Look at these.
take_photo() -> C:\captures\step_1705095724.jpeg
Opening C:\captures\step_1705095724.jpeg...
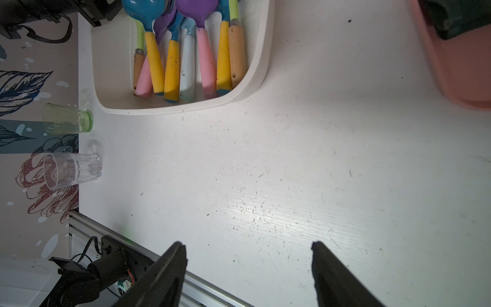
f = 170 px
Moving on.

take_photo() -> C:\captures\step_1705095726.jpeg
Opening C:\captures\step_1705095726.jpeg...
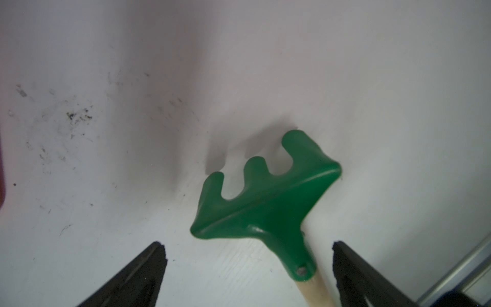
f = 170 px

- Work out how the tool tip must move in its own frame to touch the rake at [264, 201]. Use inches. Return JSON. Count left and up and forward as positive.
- {"left_in": -0.3, "up_in": 1.3, "forward_in": -0.1}
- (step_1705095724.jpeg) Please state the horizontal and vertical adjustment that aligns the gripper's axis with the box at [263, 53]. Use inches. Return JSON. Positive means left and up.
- {"left_in": -0.7, "up_in": 3.7}
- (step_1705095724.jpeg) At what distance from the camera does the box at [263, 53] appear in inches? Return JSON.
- {"result_in": 7.4}
